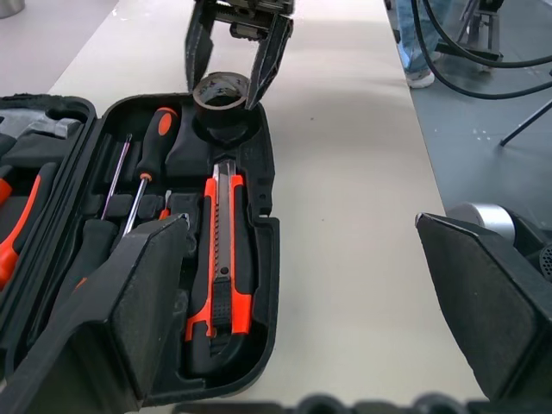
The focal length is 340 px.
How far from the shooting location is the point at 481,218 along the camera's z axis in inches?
13.52

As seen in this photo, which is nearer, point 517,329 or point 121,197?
point 517,329

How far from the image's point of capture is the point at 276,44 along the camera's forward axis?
251 mm

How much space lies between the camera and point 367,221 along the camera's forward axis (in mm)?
262

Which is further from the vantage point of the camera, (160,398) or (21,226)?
(21,226)

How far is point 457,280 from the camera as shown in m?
0.08

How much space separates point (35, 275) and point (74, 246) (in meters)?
0.03

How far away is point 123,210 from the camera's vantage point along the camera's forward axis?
0.23 meters

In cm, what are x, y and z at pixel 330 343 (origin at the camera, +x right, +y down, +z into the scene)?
(3.4, 8.3, 20.8)

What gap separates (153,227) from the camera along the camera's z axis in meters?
0.09

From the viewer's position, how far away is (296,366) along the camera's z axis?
0.20 m

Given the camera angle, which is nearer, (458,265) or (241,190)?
(458,265)

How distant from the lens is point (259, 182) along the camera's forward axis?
251mm

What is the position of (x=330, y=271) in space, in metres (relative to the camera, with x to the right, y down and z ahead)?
(0.039, 0.043, 0.237)

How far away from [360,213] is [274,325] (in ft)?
0.39

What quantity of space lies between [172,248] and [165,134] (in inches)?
8.36

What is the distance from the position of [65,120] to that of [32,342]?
192 mm

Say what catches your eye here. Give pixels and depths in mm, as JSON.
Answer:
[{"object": "roll", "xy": [222, 94], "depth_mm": 290}, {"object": "orange-and-black screwdriver", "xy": [153, 159], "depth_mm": 262}, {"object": "utility knife", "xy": [222, 254], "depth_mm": 220}]
